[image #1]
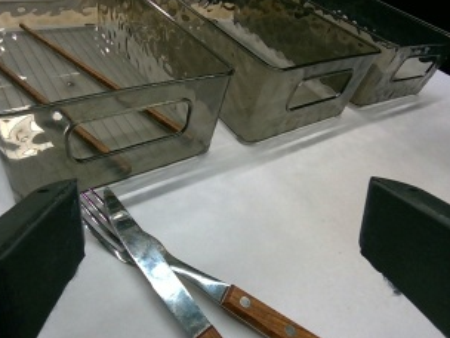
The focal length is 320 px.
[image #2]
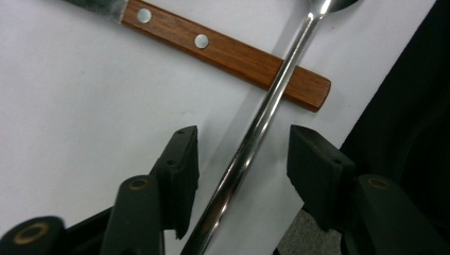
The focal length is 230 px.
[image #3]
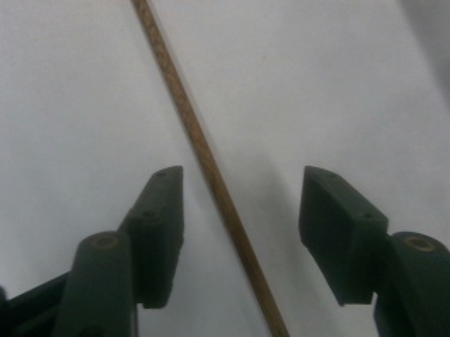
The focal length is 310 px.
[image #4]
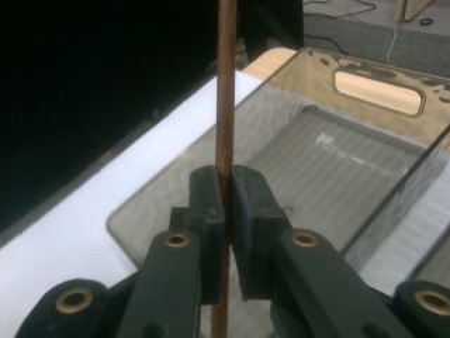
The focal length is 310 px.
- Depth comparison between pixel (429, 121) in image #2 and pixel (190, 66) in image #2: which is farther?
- pixel (429, 121) in image #2
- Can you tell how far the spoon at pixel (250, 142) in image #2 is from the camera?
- ~9.7 cm
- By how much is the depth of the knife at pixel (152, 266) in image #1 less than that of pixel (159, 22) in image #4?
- 25.8 cm
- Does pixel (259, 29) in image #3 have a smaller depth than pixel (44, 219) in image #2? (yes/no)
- no
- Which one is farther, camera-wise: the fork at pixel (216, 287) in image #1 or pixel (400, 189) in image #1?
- the fork at pixel (216, 287) in image #1
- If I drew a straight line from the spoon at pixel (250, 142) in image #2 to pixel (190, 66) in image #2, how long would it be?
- ~4.8 cm
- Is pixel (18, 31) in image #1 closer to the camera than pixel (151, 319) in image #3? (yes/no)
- no
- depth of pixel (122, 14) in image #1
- ~32.8 cm
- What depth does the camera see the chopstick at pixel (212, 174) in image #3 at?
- ~12.8 cm
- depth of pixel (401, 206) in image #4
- ~23.5 cm
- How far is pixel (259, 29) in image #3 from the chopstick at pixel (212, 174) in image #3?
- ~6.3 cm
